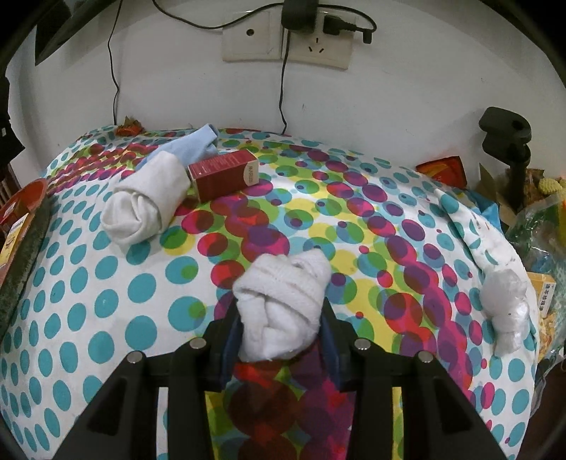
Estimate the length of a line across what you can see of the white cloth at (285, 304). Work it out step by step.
Actual size ≈ 4.0 cm
Edges: (238, 310), (323, 301)
Size in the image = √((323 - 238)² + (310 - 301)²) = 85 px
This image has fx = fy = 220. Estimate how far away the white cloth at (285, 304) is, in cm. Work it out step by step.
Distance from the camera = focal length × actual size / size in the image = 220 × 4.0 / 85 = 10.4 cm
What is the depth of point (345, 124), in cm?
25.8
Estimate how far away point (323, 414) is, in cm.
8.9
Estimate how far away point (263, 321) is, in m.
0.091
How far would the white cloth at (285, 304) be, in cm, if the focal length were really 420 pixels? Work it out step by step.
Distance from the camera = focal length × actual size / size in the image = 420 × 4.0 / 85 = 19.8 cm
